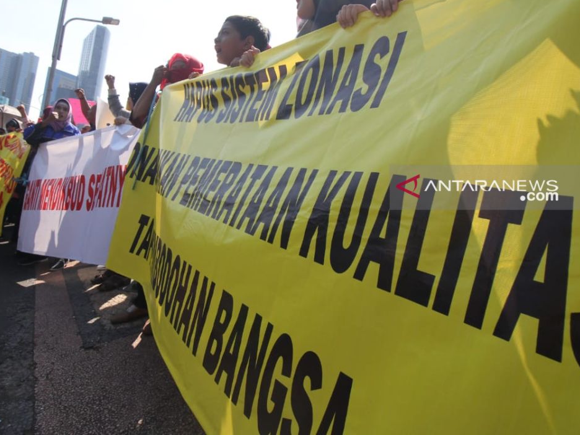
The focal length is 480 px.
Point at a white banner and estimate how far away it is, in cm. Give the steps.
Position in the image: (76, 195)
Edge pixels: (46, 254), (109, 128)
Size in pixels = √((109 − 46)² + (254 − 128)²) = 141 px
Actual size ≈ 106.6 cm
Distance = focal length × actual size ÷ size in pixels = 480 × 106.6 ÷ 141 = 362.9 cm
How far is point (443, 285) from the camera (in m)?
1.449
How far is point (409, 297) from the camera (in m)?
1.486
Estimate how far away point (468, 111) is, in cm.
152.2
